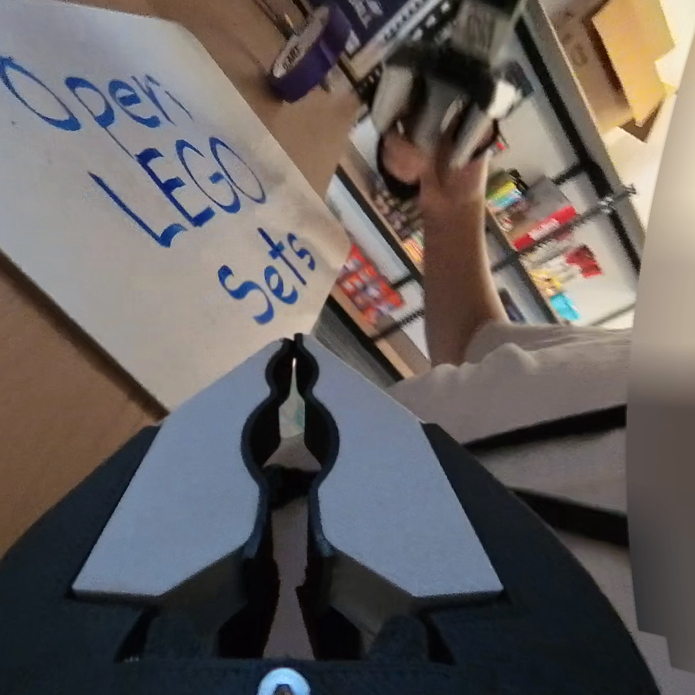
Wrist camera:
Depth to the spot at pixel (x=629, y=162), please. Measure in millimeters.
Approximately 2813 millimeters.
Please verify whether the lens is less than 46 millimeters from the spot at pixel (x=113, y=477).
no
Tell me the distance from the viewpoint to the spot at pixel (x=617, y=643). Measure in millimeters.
I'd say 60 millimeters.
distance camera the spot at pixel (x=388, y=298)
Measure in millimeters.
3411 millimeters, roughly.
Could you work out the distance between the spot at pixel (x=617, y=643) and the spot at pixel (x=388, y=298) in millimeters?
The distance is about 3379 millimeters.
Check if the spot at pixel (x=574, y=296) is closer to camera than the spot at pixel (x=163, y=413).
no
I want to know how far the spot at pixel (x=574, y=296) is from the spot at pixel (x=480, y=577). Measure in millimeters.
I get 3955 millimeters.
